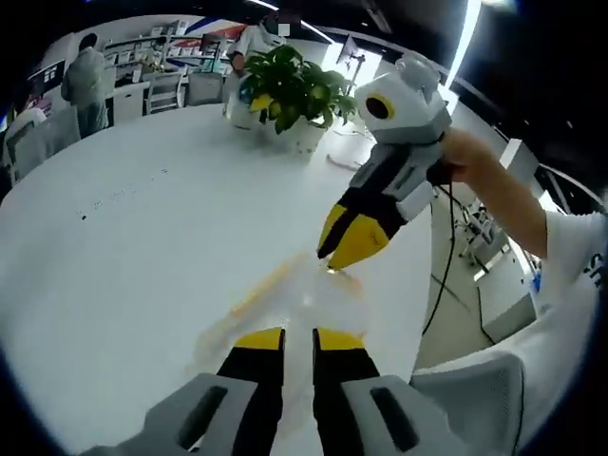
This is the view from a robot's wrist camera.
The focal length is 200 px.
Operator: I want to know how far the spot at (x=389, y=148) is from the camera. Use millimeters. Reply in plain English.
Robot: The spot at (x=389, y=148) has a depth from the camera of 159 mm.
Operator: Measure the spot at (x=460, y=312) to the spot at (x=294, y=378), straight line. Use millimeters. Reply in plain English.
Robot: The distance of the spot at (x=460, y=312) from the spot at (x=294, y=378) is about 2058 mm.
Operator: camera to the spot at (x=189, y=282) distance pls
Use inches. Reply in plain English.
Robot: The range from the camera to the spot at (x=189, y=282) is 8.9 in.
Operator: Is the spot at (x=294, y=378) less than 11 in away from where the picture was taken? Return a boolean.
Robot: true
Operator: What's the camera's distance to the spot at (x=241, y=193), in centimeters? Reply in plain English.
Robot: The spot at (x=241, y=193) appears at a camera distance of 38.4 cm.
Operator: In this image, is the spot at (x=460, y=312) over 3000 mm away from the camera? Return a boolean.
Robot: false
